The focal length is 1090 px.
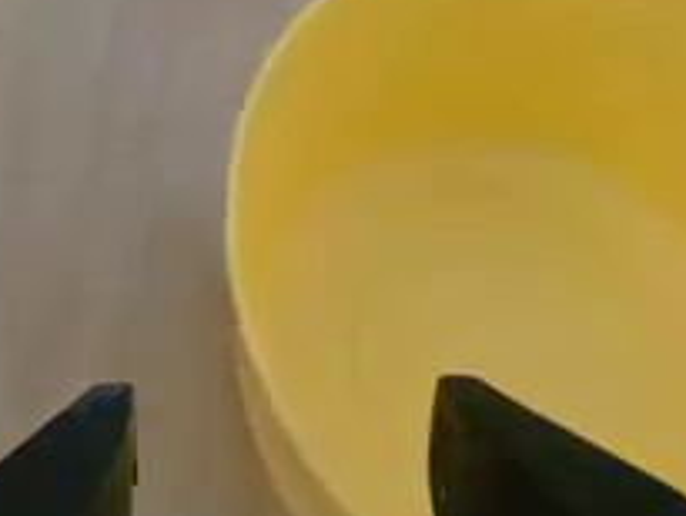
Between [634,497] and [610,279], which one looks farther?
[610,279]

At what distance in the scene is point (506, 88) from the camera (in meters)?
0.197

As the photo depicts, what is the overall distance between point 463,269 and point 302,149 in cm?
3.8

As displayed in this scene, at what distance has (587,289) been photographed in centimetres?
19.9

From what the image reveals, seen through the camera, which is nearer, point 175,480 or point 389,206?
point 175,480

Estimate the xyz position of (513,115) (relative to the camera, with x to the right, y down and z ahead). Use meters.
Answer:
(0.029, -0.026, 0.201)

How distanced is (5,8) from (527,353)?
11.3cm

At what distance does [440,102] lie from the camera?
0.194m

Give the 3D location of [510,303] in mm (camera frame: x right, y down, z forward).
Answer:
(28, 8, 194)

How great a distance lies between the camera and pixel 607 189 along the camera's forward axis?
206mm

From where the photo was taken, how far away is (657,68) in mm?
195

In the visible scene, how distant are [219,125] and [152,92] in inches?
0.55

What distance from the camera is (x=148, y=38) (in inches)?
7.99

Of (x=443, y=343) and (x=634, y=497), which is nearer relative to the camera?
(x=634, y=497)

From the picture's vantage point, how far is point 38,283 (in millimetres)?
174

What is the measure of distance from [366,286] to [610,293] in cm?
4.5

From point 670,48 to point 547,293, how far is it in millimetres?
46

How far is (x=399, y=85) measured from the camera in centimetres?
18.7

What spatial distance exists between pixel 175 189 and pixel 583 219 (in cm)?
7.4

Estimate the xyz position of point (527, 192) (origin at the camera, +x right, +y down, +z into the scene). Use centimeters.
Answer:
(3.2, -1.2, 20.3)

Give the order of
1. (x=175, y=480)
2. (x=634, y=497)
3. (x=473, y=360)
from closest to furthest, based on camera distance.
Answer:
(x=634, y=497) → (x=175, y=480) → (x=473, y=360)

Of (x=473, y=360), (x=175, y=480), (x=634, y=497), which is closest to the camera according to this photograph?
(x=634, y=497)

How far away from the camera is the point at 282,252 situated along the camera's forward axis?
17.8cm
